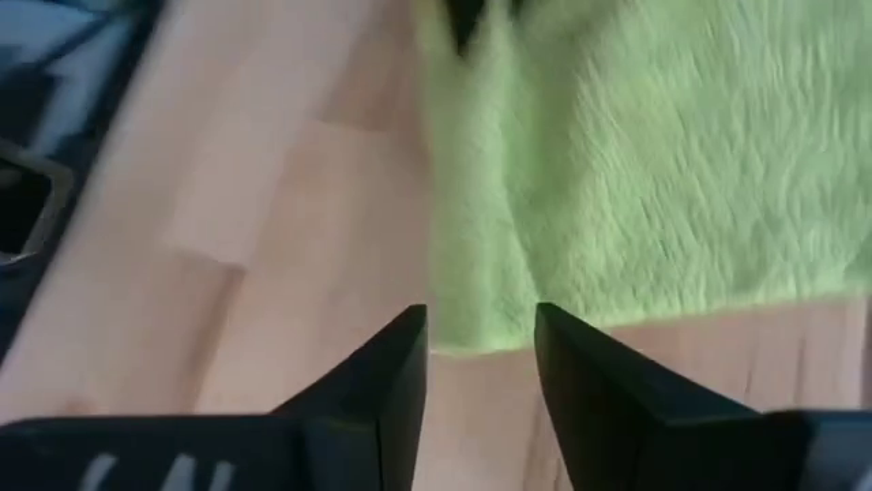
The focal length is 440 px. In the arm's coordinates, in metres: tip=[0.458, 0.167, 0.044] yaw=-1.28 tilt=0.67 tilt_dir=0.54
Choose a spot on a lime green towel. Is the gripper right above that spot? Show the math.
Lime green towel: pixel (649, 124)
Spot straight below the gripper: (494, 339)
Offset right in the picture: about 0.059 m
Offset up in the picture: about 0.076 m
Picture right, in the arm's axes = (cos(yaw), sin(yaw)) = (cos(-1.28), sin(-1.28)) = (0.287, -0.958)
Picture up, in the arm's axes = (-sin(yaw), cos(yaw)) = (0.958, 0.287)
Move = offset right * picture right + offset up * picture up = 0.059 * (0.287, -0.958) + 0.076 * (0.958, 0.287) = (0.090, -0.035) m
Target = tip + move = (0.458, 0.167) + (0.090, -0.035) = (0.548, 0.132) m
Distance to move = sqrt(0.090^2 + (-0.035)^2) = 0.097 m
Lined up (within 0.02 m)? 0.097 >= 0.02, so no
